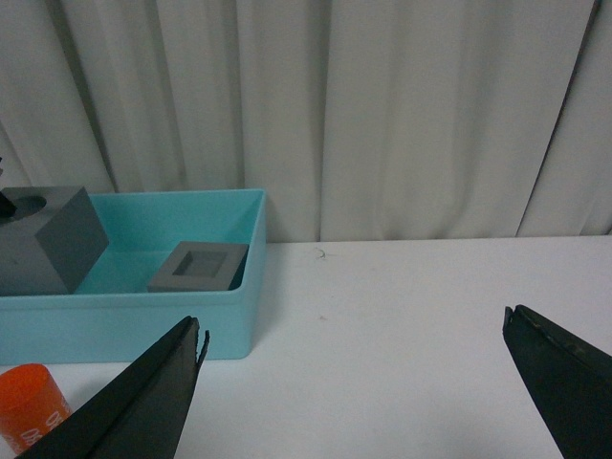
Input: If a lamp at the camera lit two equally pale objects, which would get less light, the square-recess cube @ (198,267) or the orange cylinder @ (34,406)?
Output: The square-recess cube
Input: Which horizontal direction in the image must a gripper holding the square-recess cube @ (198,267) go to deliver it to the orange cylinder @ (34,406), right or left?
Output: Left
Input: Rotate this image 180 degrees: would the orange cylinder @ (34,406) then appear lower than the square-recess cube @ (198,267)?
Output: No
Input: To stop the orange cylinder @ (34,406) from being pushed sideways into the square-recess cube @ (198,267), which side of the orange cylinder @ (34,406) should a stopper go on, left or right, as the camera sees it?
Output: Right
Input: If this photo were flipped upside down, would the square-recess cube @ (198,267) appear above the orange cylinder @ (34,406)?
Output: No
